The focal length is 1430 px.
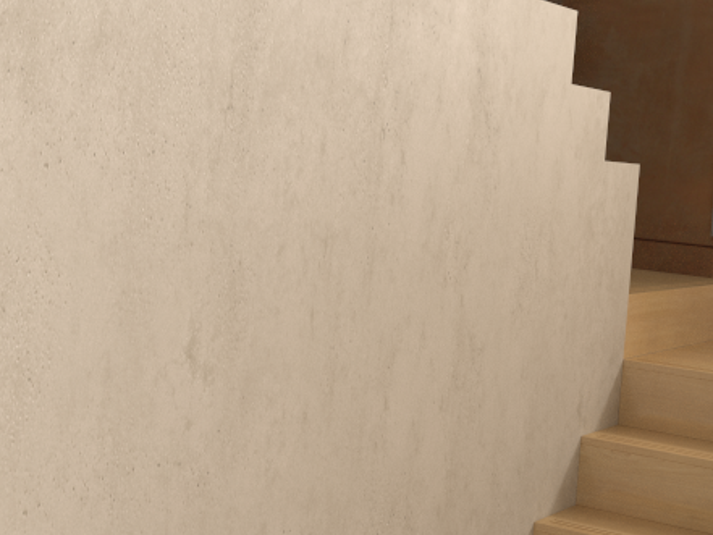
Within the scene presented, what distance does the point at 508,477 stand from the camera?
342 cm

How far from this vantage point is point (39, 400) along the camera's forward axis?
2073mm

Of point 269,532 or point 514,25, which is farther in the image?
point 514,25

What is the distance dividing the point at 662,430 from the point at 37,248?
232 centimetres

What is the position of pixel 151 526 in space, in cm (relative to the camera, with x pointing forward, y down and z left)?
(232, 41, 32)

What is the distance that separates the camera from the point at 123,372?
7.28ft

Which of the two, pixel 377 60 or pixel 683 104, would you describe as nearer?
pixel 377 60

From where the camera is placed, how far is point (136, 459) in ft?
7.45

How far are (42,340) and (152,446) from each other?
0.32m

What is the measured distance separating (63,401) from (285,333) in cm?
55

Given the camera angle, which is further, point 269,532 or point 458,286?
point 458,286

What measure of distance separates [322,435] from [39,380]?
2.51ft

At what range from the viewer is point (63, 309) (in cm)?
209

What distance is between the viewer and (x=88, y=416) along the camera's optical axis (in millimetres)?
2164

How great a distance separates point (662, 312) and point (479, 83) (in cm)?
138

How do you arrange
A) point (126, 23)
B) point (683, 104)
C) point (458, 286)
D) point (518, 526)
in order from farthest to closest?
point (683, 104)
point (518, 526)
point (458, 286)
point (126, 23)

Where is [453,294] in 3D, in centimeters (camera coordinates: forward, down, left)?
(309, 6, -21)

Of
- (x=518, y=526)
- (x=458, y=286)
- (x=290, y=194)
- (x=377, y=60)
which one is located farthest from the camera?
(x=518, y=526)

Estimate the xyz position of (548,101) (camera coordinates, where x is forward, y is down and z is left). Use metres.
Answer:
(3.38, -0.40, -0.46)

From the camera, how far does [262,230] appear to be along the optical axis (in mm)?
2474

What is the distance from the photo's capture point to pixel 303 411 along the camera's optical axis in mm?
2647

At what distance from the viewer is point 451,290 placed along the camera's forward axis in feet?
10.1

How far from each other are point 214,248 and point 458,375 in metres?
0.94
